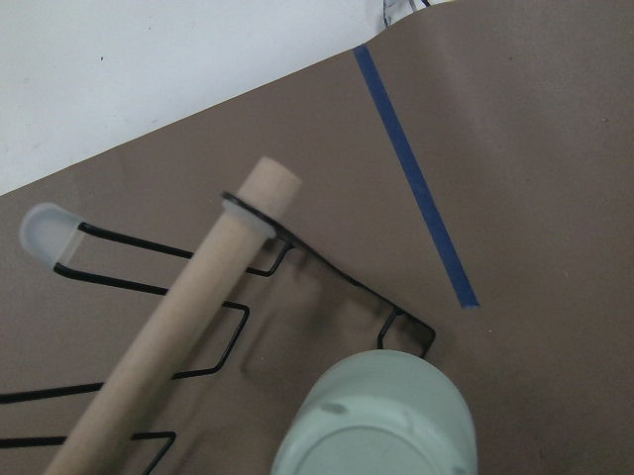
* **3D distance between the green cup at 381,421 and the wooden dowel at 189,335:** 63 mm.
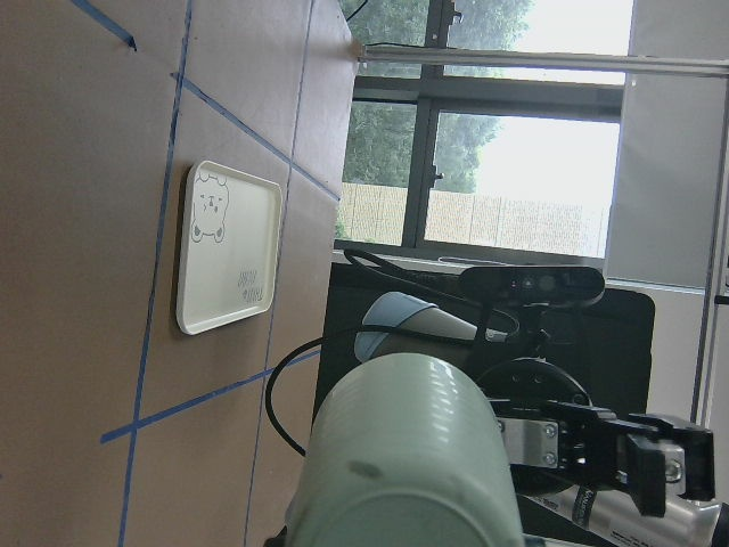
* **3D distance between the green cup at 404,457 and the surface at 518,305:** 219 mm.
